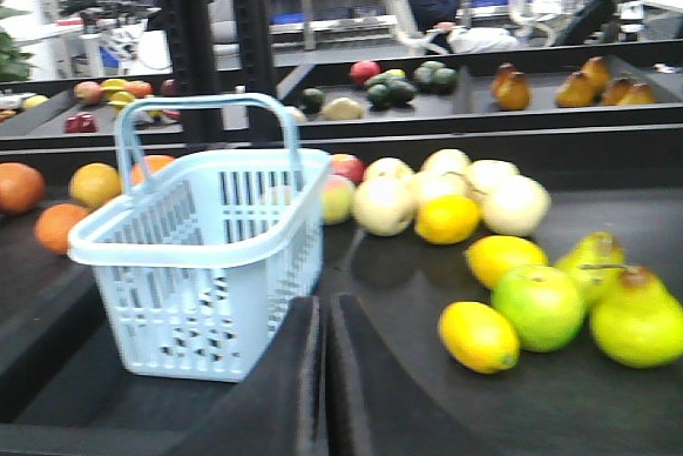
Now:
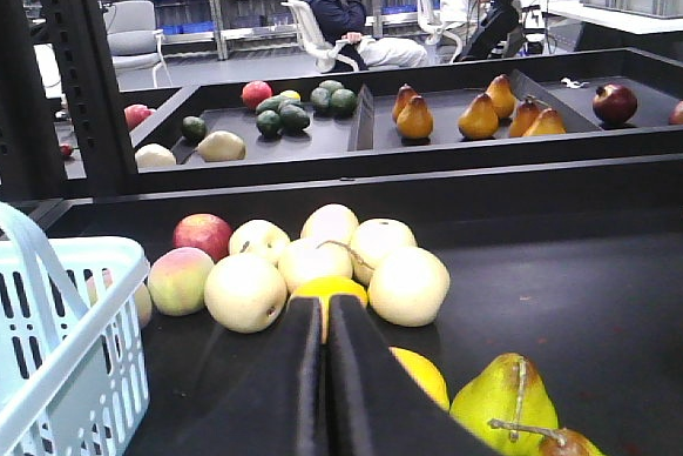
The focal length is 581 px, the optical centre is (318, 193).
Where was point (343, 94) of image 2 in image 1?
[445, 72]
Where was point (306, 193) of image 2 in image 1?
[424, 142]
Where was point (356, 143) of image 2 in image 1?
[461, 110]
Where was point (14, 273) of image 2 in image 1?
[234, 172]
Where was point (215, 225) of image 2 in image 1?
[353, 161]
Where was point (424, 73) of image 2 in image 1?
[522, 55]
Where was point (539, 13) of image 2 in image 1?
[637, 4]
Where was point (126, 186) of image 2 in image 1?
[274, 135]
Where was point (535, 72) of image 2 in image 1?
[630, 56]
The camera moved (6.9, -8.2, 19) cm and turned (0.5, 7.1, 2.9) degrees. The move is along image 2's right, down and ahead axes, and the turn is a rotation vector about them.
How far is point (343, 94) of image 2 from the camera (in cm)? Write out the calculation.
In image 1: (445, 72)
Lens distortion: small
Corrected for the turn = (445, 72) rotated by (-0.5, -7.1, -2.9) degrees = (365, 75)
Parallax in x = 365 - 343 = 22 px
Pixels from centre = 365 - 318 = 47 px
Depth = (focal length × move right - pixels from centre × move ahead) / parallax = (581 × 6.9 - 47 × 19) / 22 = (4008.9 - 893) / 22 = 3115.9 / 22 = 141.6 cm
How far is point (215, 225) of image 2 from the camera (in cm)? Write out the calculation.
In image 1: (353, 161)
Lens distortion: small
Corrected for the turn = (353, 161) rotated by (-0.5, -7.1, -2.9) degrees = (279, 166)
Parallax in x = 279 - 215 = 64 px
Pixels from centre = 279 - 318 = -39 px
Depth = (focal length × move right - pixels from centre × move ahead) / parallax = (581 × 6.9 - (-39) × 19) / 64 = (4008.9 - (-741)) / 64 = 4749.9 / 64 = 74.2 cm
